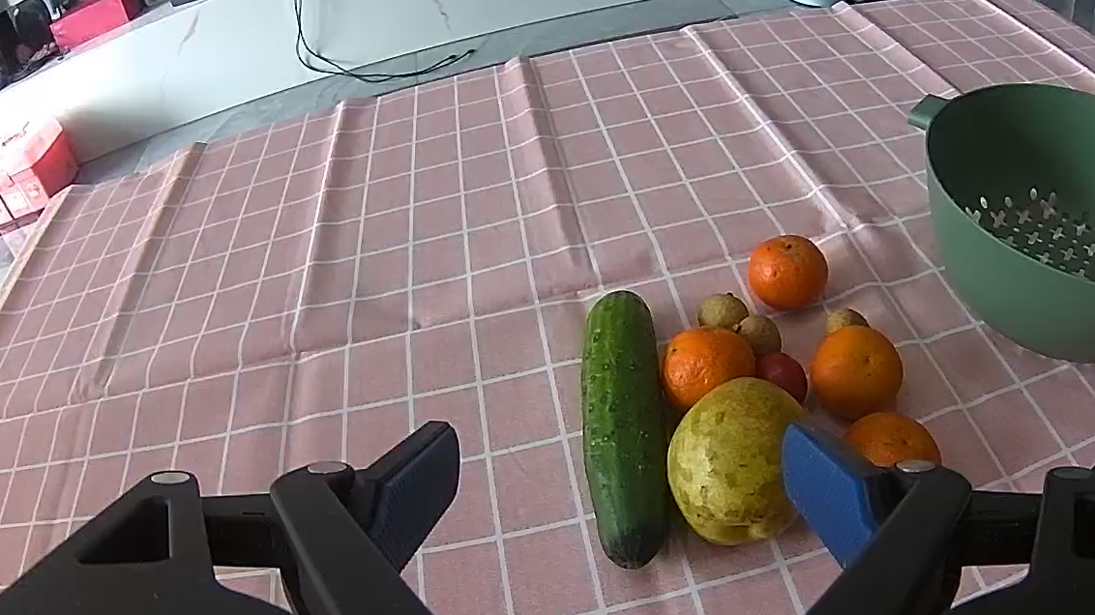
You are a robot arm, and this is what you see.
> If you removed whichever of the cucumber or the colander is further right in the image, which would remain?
the cucumber
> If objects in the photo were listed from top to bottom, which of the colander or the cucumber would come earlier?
the colander
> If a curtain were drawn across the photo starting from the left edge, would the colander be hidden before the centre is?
no
